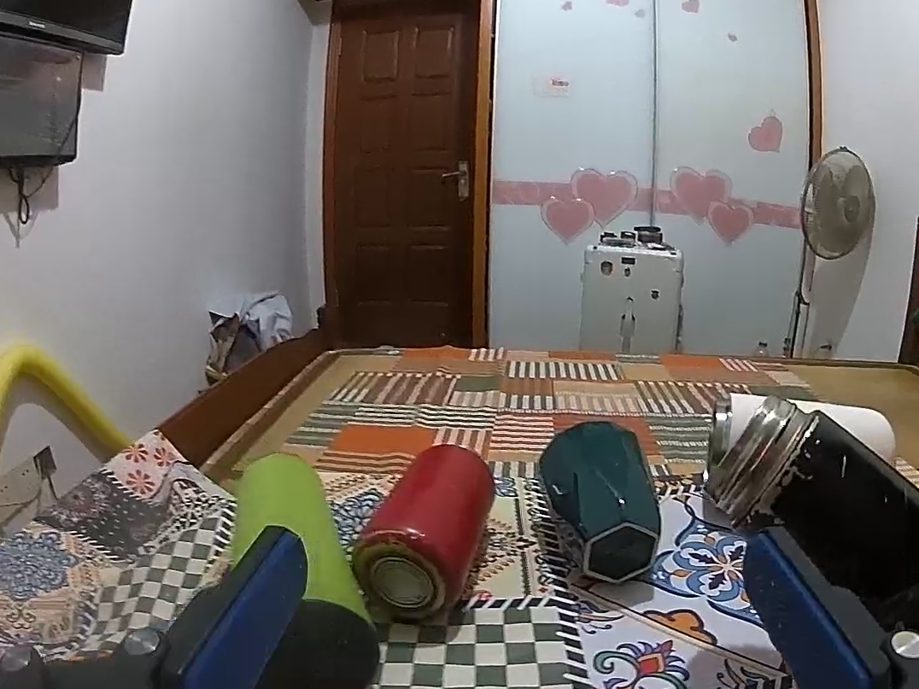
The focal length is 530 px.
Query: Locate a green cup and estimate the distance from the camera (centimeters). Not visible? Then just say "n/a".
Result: (x=293, y=494), 27 cm
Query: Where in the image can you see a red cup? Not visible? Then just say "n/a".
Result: (x=422, y=530)
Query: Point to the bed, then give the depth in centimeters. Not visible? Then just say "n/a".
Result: (x=695, y=377), 126 cm
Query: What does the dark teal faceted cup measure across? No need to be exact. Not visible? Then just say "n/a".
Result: 6 cm
